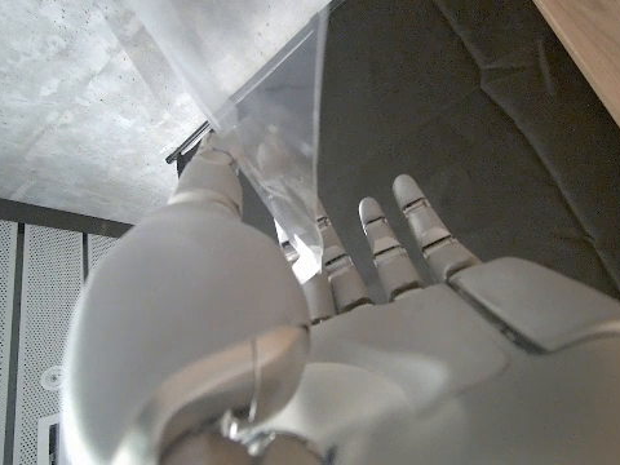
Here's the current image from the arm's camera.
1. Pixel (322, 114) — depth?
64.9cm
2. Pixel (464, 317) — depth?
6.4cm
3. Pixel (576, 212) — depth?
38.4cm
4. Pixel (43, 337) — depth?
102.8cm
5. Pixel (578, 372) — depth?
4.6cm
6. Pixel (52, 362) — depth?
102.0cm
